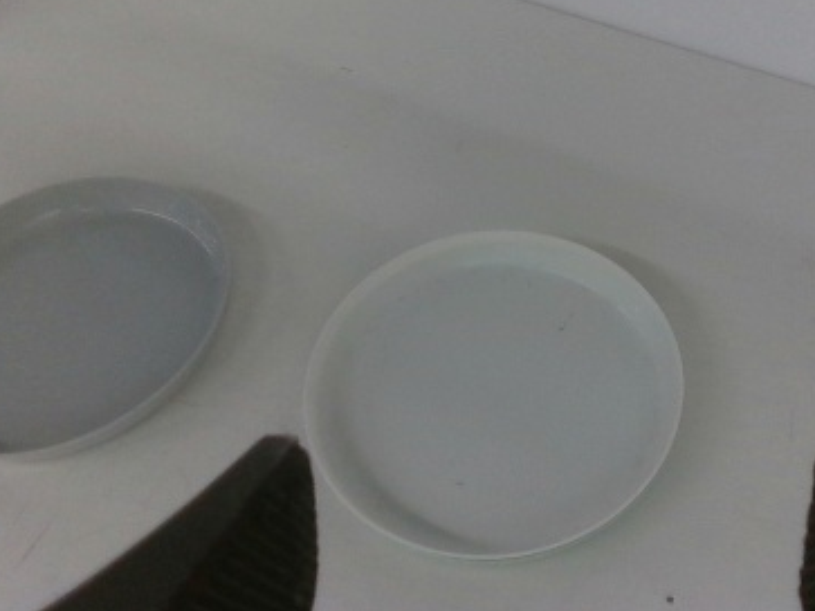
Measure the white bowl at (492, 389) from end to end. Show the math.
Real span ≈ 18.8 cm
Endpoints: (304, 395), (683, 395)
Span in pixels = 683 - 304 = 379 px
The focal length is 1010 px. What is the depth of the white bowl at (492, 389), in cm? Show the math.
Depth = focal length * real span / span in pixels = 1010 * 18.8 / 379 = 50.1 cm
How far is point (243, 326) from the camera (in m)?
0.556
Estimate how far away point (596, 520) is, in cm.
46.5
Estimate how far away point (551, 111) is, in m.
0.636
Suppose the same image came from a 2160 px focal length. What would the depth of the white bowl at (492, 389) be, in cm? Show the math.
Depth = focal length * real span / span in pixels = 2160 * 18.8 / 379 = 107.1 cm
